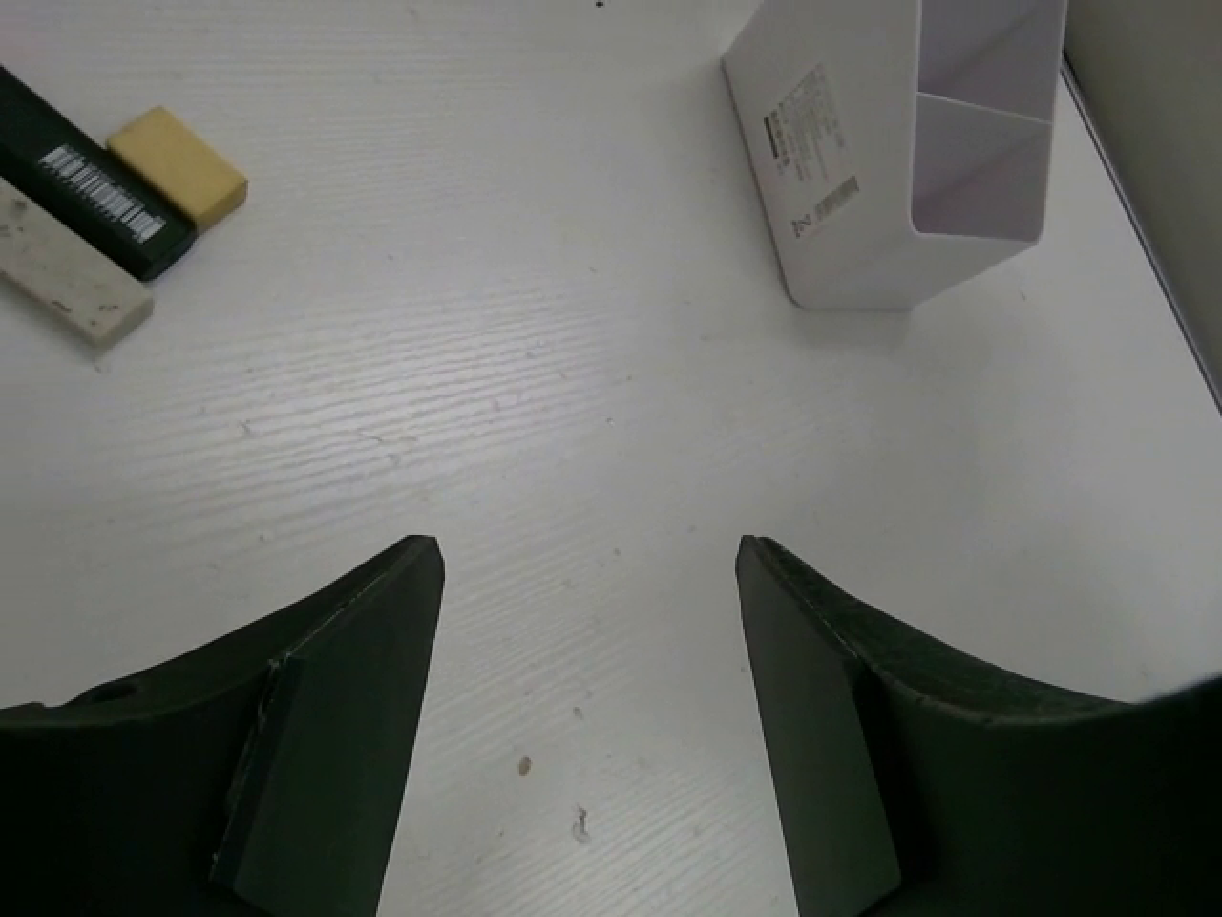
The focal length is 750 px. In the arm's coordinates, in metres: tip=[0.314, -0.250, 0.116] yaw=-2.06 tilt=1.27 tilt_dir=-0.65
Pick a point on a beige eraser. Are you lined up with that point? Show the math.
Beige eraser: pixel (155, 144)
Where the gripper would land if lowered vertically: (446, 620)
Gap right in the picture ≈ -0.104 m
Gap up in the picture ≈ 0.132 m
Picture right, in the arm's axes = (cos(yaw), sin(yaw)) = (cos(-2.06), sin(-2.06)) = (-0.470, -0.883)
Picture up, in the arm's axes = (-sin(yaw), cos(yaw)) = (0.883, -0.470)
Move = gap right * picture right + gap up * picture up = -0.104 * (-0.470, -0.883) + 0.132 * (0.883, -0.470) = (0.165, 0.030) m
New position = tip + move = (0.314, -0.250) + (0.165, 0.030) = (0.479, -0.220) m
Distance to move = sqrt(0.165^2 + 0.030^2) = 0.168 m
Lined up (within 0.02 m)? 0.168 >= 0.02, so no
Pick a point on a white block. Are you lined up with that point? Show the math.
White block: pixel (83, 287)
Where the gripper would land if lowered vertically: (446, 620)
Gap right in the picture ≈ -0.112 m
Gap up in the picture ≈ 0.081 m
Picture right, in the arm's axes = (cos(yaw), sin(yaw)) = (cos(-2.06), sin(-2.06)) = (-0.470, -0.883)
Picture up, in the arm's axes = (-sin(yaw), cos(yaw)) = (0.883, -0.470)
Move = gap right * picture right + gap up * picture up = -0.112 * (-0.470, -0.883) + 0.081 * (0.883, -0.470) = (0.124, 0.061) m
New position = tip + move = (0.314, -0.250) + (0.124, 0.061) = (0.438, -0.189) m
Distance to move = sqrt(0.124^2 + 0.061^2) = 0.138 m
Lined up (within 0.02 m)? 0.138 >= 0.02, so no
